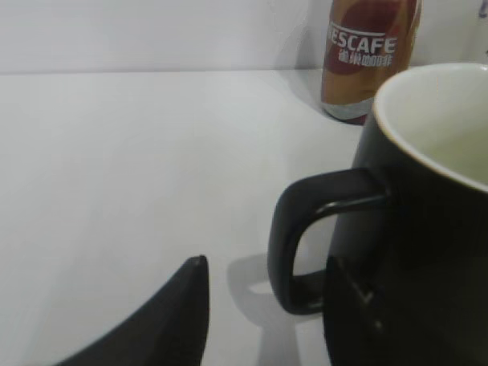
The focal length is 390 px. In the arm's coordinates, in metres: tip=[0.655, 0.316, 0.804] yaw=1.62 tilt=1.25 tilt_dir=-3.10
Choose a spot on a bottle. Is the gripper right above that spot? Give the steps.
Bottle: at (372, 32)
Going straight down, the gripper lands at: (260, 348)
Offset right in the image ~ 0.064 m
Offset up in the image ~ 0.165 m
Image right, in the arm's axes = (cos(yaw), sin(yaw)) = (cos(1.62), sin(1.62)) = (-0.049, 0.999)
Image up, in the arm's axes = (-sin(yaw), cos(yaw)) = (-0.999, -0.049)
Move = offset right * image right + offset up * image up = 0.064 * (-0.049, 0.999) + 0.165 * (-0.999, -0.049) = (-0.168, 0.056) m
Goal = tip + move = (0.655, 0.316) + (-0.168, 0.056) = (0.487, 0.372) m
Length of the move = sqrt((-0.168)**2 + 0.056**2) = 0.177 m
Lined up (within 0.02 m)? 0.177 >= 0.02, so no
